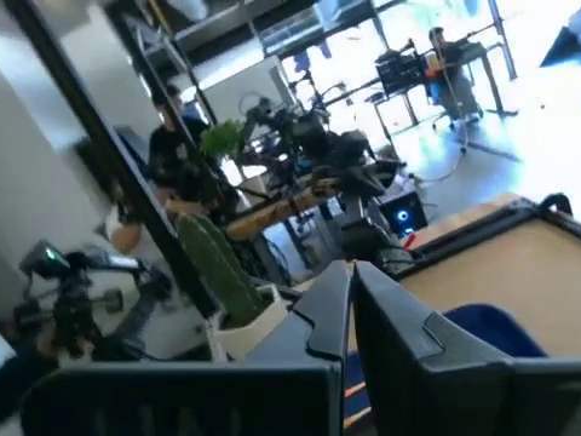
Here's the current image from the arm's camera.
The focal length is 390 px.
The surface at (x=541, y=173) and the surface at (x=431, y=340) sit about 12.4 ft from each other.
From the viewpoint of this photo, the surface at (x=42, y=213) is 12.3 ft away.
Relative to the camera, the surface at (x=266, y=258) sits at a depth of 8.5 ft.
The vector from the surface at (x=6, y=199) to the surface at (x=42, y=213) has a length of 1.0 ft.
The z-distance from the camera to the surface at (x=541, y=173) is 10.4 ft.
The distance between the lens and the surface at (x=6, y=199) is 12.1 ft.
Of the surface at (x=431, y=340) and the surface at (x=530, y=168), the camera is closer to the surface at (x=431, y=340).
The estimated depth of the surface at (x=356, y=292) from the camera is 0.3 ft.
